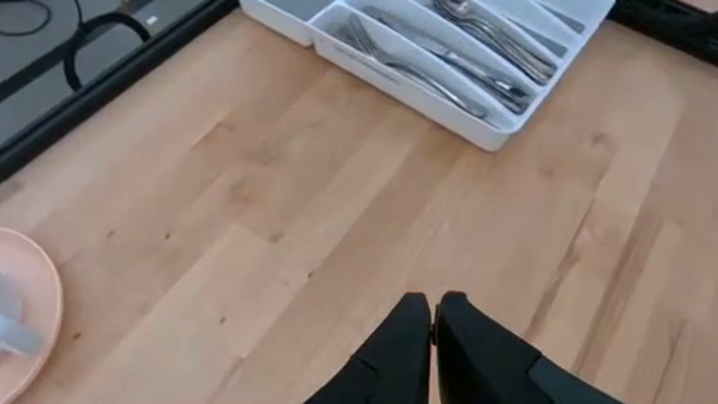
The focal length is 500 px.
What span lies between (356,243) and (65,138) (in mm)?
319

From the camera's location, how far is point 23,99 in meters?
1.676

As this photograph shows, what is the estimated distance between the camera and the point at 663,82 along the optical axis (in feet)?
2.028

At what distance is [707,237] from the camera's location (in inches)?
19.50

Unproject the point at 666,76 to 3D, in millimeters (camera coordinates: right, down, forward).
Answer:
(389, -158, 624)

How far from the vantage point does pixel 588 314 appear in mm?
444

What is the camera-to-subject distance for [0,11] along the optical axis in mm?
1905

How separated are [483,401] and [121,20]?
1832mm

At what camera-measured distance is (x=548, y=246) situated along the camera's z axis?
481 mm

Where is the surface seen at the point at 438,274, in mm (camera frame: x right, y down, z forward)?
(74, 68, 460)

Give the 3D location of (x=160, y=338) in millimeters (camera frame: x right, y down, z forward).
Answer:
(-165, 114, 417)

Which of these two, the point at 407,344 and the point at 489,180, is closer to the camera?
the point at 407,344

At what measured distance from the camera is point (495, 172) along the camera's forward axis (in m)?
0.528

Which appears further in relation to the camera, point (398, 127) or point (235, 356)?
point (398, 127)

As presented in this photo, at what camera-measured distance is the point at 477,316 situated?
0.292 feet

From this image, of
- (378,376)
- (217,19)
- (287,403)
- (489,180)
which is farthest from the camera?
(217,19)

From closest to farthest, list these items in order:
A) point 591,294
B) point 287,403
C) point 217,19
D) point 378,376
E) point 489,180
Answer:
point 378,376, point 287,403, point 591,294, point 489,180, point 217,19

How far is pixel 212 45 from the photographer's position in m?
0.612

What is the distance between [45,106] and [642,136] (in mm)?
1745

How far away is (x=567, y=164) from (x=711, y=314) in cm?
20.1

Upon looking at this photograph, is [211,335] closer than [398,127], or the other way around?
[211,335]

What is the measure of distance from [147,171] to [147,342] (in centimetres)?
17.8

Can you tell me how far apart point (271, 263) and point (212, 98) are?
0.218m
